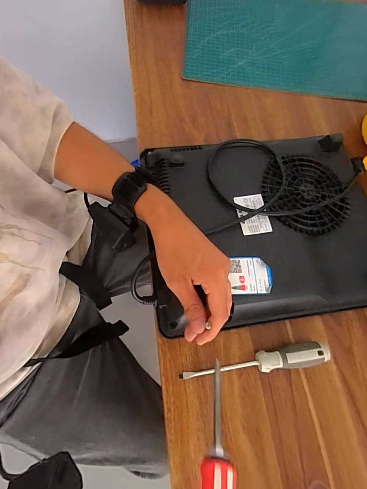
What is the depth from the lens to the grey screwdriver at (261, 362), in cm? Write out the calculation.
Edge pixels: (181, 372), (330, 353)
True size across the line of sight: about 18.4 cm
Size in the image = sqrt((330 - 181)^2 + (372 - 353)^2) = 150 px
Focal length: about 280 px
Distance from the camera = focal length * true size / size in the image = 280 * 18.4 / 150 = 34.3 cm
